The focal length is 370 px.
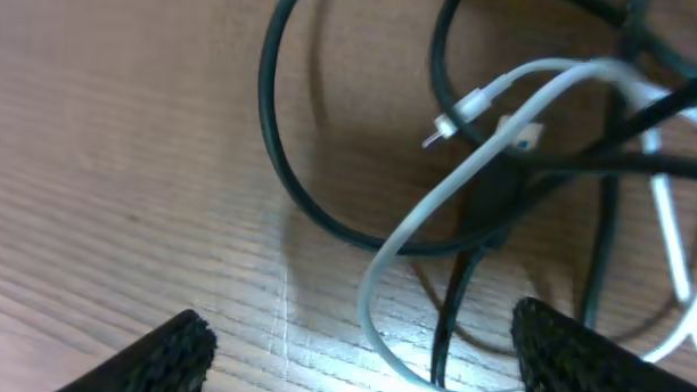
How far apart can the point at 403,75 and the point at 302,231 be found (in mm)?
65

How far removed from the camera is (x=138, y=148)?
14.5 cm

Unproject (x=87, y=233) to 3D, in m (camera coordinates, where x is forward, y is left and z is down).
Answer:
(0.152, 0.107, 0.015)

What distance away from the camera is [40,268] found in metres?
0.16

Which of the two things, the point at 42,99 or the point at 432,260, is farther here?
the point at 42,99

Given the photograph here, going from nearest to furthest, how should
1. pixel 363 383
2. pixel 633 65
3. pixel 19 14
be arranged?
pixel 633 65 < pixel 363 383 < pixel 19 14

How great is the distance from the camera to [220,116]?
0.14m

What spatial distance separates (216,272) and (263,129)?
0.187ft

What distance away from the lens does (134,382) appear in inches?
2.63

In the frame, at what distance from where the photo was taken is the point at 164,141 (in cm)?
14.3

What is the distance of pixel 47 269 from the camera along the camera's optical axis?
0.513 ft

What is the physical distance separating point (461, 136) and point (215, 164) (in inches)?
3.50

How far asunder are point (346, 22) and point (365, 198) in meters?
0.06

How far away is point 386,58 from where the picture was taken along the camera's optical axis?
0.12 metres

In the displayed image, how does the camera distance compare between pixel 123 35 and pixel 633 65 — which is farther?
pixel 123 35

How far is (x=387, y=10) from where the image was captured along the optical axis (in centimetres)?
12.4

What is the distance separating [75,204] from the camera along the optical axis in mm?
152

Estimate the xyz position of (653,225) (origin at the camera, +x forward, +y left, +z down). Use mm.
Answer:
(111, -94, 9)

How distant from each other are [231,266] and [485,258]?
91 mm

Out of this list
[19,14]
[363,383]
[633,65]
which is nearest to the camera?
[633,65]

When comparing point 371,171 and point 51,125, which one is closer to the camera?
point 371,171

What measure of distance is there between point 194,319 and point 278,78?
0.09 meters

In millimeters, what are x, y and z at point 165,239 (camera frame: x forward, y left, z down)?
(145, 71, 17)
